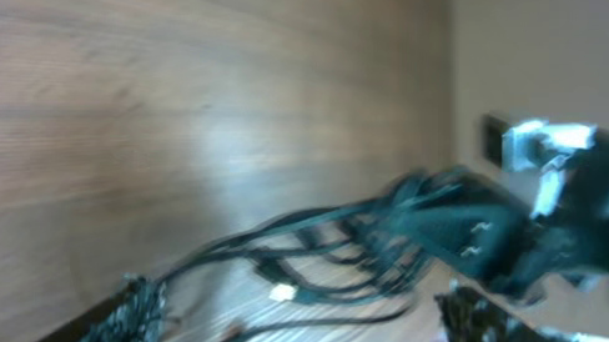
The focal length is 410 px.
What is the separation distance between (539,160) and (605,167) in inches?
2.39

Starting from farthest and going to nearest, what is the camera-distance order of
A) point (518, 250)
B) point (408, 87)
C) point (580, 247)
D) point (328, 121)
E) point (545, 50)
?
point (545, 50)
point (408, 87)
point (328, 121)
point (580, 247)
point (518, 250)

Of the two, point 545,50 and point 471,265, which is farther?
point 545,50

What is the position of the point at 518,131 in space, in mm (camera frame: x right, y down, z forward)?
(154, -28, 288)

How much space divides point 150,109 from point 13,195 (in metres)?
0.108

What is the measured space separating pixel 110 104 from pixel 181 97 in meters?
0.060

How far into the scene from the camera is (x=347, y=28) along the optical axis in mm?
534

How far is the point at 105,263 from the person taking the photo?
286 mm

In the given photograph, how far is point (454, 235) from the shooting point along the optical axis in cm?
29.9

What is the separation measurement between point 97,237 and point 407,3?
2.037 ft

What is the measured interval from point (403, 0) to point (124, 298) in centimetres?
70.3

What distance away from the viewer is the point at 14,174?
241 mm

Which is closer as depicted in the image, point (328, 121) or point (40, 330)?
point (40, 330)

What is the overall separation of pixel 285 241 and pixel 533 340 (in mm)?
374

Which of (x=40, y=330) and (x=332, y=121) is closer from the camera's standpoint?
(x=40, y=330)

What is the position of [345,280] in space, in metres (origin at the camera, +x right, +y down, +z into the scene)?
(0.054, 0.144, 0.539)

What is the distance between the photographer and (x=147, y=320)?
0.094m

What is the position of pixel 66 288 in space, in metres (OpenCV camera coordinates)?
(-0.154, 0.077, 0.266)

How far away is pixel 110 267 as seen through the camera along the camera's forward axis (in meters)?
0.289

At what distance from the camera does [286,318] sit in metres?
0.448

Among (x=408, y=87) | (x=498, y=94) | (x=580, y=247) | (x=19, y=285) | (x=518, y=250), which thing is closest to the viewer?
(x=19, y=285)

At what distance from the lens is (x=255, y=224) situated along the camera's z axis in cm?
40.4

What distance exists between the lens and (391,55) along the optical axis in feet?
2.102
